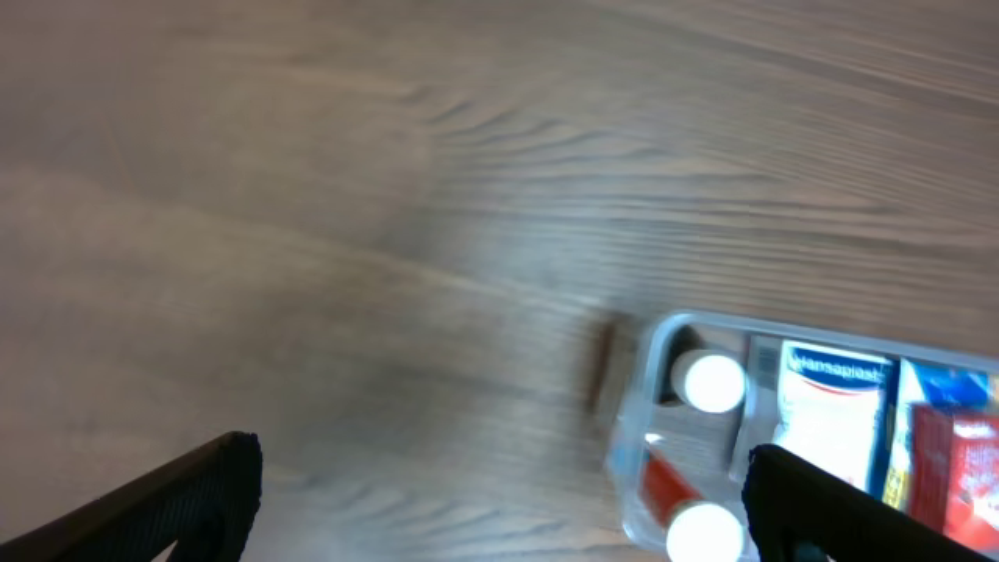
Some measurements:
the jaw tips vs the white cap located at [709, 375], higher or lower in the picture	lower
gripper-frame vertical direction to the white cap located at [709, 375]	down
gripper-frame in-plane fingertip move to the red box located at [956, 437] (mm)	right 286 and down 154
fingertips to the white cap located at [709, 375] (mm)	191
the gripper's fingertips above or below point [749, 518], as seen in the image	above
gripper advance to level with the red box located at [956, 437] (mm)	171
